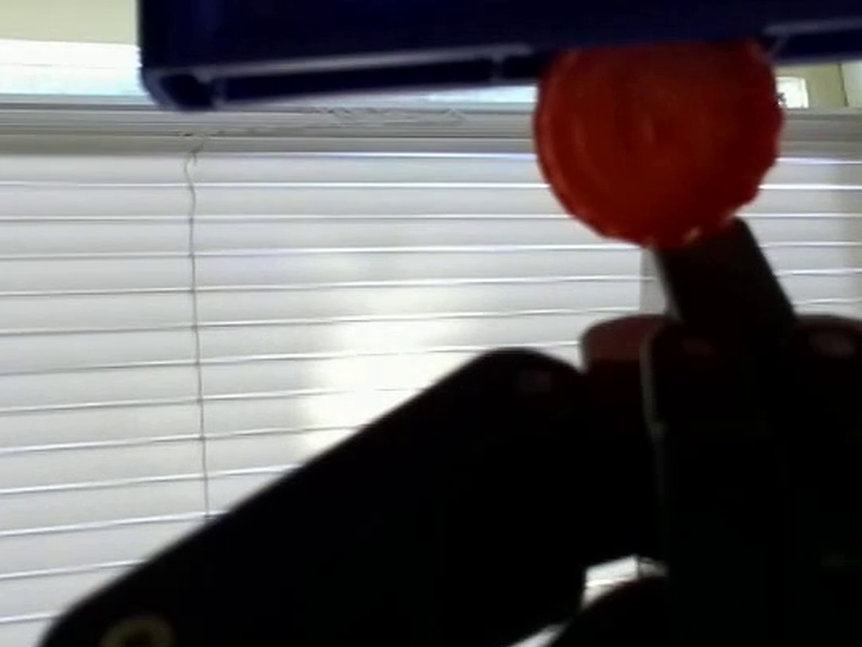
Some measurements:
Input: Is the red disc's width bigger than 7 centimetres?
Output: No
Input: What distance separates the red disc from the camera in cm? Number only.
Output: 14.2
